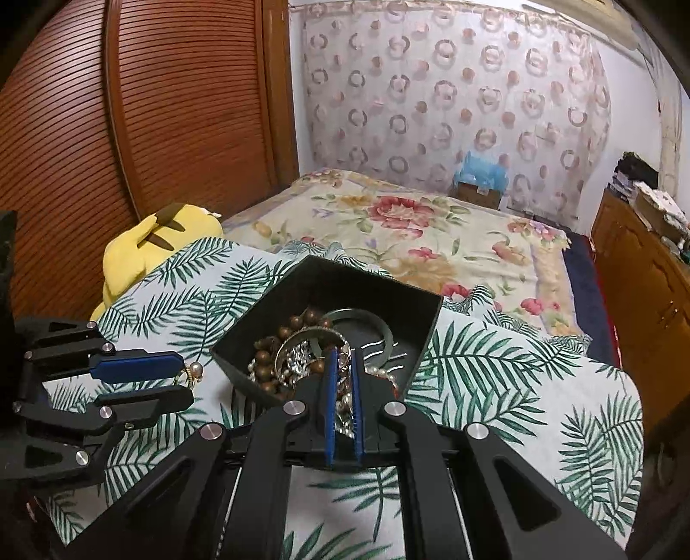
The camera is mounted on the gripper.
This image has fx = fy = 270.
**Pick the nearer of the palm-leaf cloth located at (518, 388) and the yellow plush toy located at (160, 241).
[A] the yellow plush toy
[B] the palm-leaf cloth**
B

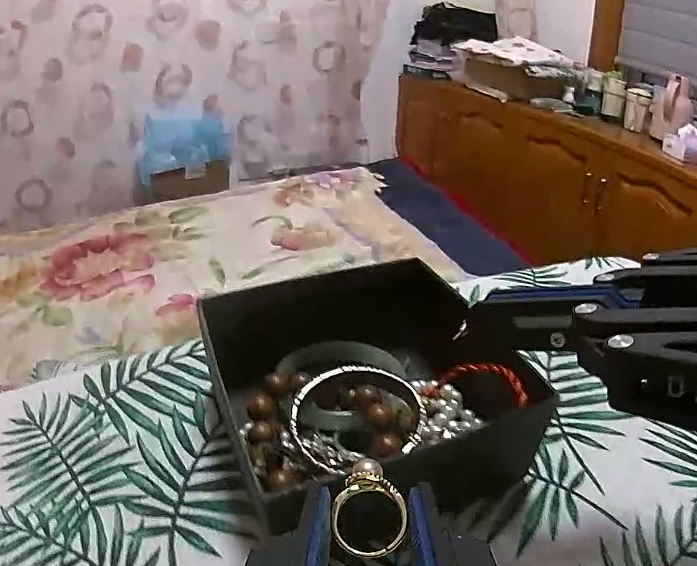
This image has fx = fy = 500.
**Pick the nearer of the palm-leaf cloth located at (51, 510) and the surface at (658, 107).
[A] the surface at (658, 107)
[B] the palm-leaf cloth located at (51, 510)**
B

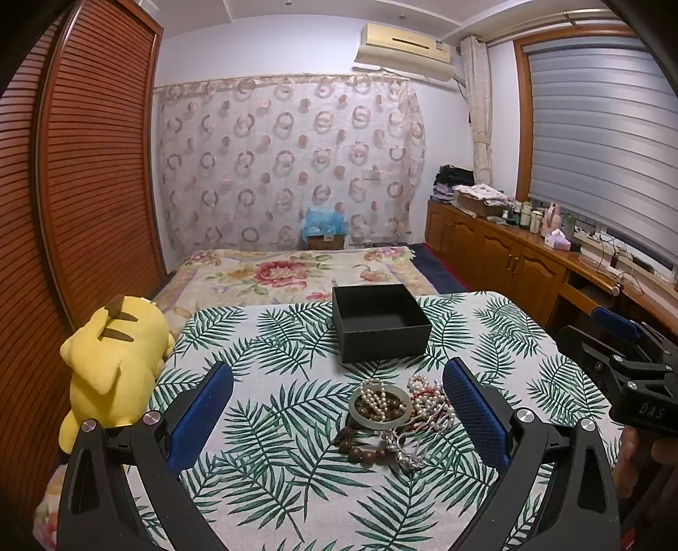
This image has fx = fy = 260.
**Pick the nearer of the surface at (257, 281) and the leaf-print tablecloth located at (271, 424).
[A] the surface at (257, 281)
[B] the leaf-print tablecloth located at (271, 424)**
B

